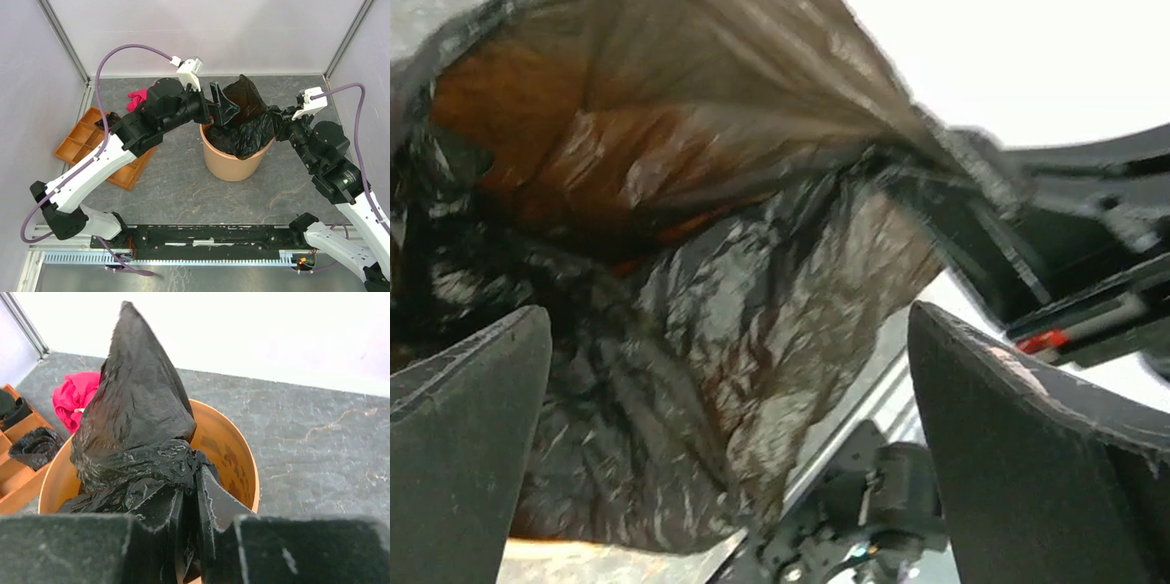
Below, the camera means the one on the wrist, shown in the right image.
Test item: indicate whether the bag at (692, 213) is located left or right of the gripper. left
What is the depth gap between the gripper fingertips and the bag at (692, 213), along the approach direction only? 106 millimeters
